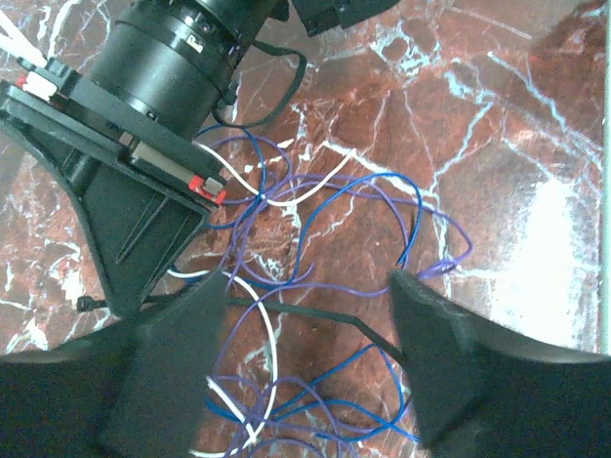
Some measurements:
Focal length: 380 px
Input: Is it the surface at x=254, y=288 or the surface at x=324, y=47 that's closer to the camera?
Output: the surface at x=254, y=288
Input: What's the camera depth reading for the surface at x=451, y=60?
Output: 25.2 cm
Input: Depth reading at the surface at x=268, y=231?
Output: 24.6 cm
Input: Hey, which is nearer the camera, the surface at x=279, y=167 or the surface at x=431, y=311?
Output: the surface at x=431, y=311
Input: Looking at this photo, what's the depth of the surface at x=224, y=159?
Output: 26.7 cm
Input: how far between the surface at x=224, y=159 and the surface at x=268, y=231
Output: 6.4 cm
